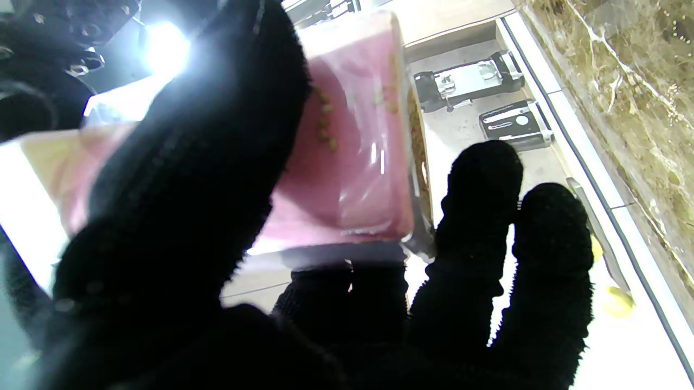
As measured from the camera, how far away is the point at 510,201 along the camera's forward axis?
3.69 inches

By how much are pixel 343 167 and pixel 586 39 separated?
0.501 m

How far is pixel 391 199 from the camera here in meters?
0.070

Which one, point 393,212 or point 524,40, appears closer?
point 393,212

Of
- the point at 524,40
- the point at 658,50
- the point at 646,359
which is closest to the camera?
the point at 658,50

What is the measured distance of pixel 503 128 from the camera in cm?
60.0

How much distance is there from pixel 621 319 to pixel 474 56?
0.625 m

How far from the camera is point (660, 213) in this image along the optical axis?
362 millimetres

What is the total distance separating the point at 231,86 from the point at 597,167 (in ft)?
2.039

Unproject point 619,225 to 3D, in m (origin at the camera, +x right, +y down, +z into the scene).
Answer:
(0.408, 0.040, 0.444)

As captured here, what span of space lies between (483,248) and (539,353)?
0.112 ft

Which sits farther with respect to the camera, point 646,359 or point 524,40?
point 524,40

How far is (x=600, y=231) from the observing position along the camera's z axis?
450 mm

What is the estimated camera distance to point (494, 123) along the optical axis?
610 millimetres

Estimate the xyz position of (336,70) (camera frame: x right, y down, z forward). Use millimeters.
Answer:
(-3, -31, 71)

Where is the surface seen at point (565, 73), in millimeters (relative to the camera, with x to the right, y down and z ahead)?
(388, -228, 532)

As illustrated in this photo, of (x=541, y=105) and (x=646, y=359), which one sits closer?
(x=646, y=359)

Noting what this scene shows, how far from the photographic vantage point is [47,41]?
164 millimetres

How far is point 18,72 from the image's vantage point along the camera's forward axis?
16.2 centimetres

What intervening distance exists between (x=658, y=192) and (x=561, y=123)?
252 millimetres

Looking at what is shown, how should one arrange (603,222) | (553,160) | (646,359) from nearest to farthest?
(646,359) → (603,222) → (553,160)

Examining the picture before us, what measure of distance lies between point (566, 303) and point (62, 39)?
0.273m

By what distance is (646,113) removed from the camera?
31.6 centimetres
